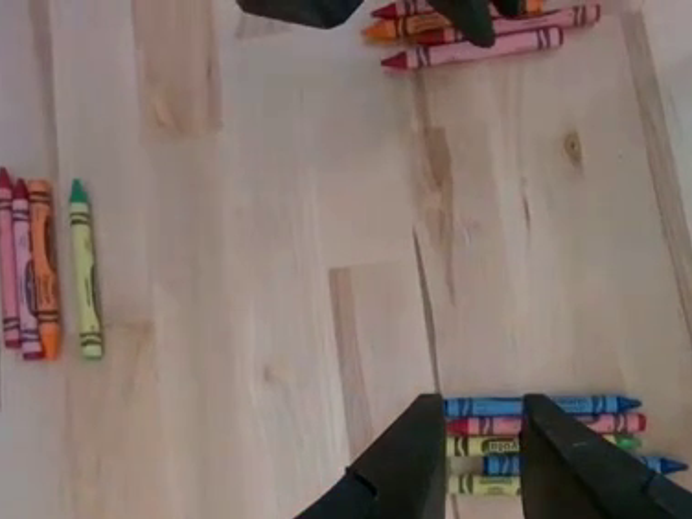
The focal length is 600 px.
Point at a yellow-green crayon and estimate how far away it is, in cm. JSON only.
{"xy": [78, 203], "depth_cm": 29.4}
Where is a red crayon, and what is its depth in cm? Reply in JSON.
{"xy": [540, 39], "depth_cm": 29.8}
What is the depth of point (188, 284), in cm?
29.1
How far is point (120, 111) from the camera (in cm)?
30.4
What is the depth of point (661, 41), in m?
0.30
